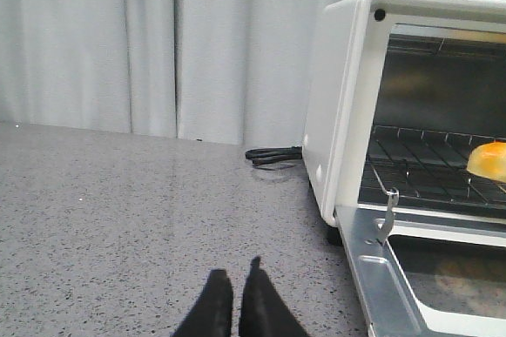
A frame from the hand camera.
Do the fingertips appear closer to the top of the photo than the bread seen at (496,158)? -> no
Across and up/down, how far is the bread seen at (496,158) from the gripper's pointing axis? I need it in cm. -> 19.2 centimeters right, 2.6 centimeters down
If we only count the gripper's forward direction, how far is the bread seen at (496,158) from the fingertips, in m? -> 0.202 meters
